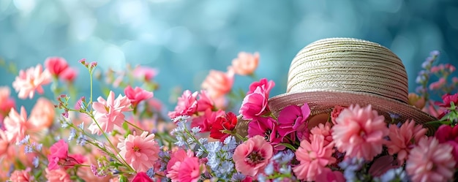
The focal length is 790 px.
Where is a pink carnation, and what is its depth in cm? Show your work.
Location: (360, 132)
Edge pixels: (336, 121), (383, 142)
Apparent size = √((383 − 336)² + (142 − 121)²) = 51 px
Actual size ≈ 8.2 cm
Distance from the camera = focal length × actual size / apparent size = 790 × 8.2 / 51 = 127.0 cm
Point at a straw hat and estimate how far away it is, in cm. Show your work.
Location: (349, 80)
Edge pixels: (289, 71), (435, 118)
Apparent size = √((435 − 289)² + (118 − 71)²) = 153 px
Actual size ≈ 28.6 cm
Distance from the camera = focal length × actual size / apparent size = 790 × 28.6 / 153 = 147.7 cm
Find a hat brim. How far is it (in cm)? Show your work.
Location: (349, 99)
Edge pixels: (268, 99), (435, 118)
Apparent size = √((435 − 268)² + (118 − 99)²) = 168 px
Actual size ≈ 30.1 cm
Distance from the camera = focal length × actual size / apparent size = 790 × 30.1 / 168 = 141.5 cm
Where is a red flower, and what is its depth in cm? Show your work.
Location: (223, 126)
Edge pixels: (212, 137), (235, 115)
Apparent size = √((235 − 212)² + (137 − 115)²) = 32 px
Actual size ≈ 6.0 cm
Distance from the camera = focal length × actual size / apparent size = 790 × 6.0 / 32 = 148.1 cm
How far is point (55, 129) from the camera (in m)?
1.93
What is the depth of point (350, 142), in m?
1.25
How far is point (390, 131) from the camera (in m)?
1.30
